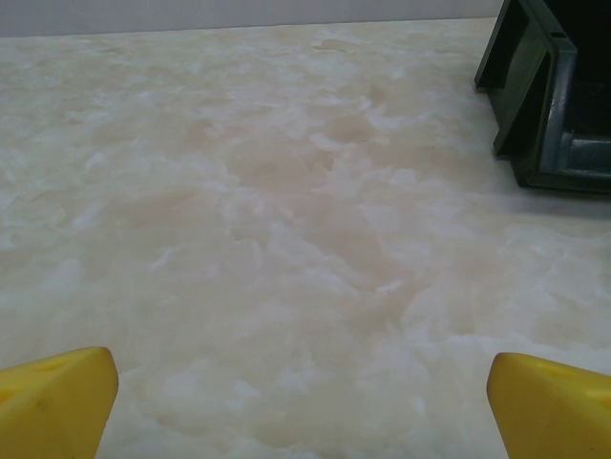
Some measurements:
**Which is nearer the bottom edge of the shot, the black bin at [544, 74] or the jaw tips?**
The jaw tips.

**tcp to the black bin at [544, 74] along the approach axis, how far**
About 6.0 inches.

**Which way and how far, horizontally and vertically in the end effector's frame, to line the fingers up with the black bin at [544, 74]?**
5.2 inches to the right; 2.4 inches up.

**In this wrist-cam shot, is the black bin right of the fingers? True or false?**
True.

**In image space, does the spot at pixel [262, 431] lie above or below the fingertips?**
Below.

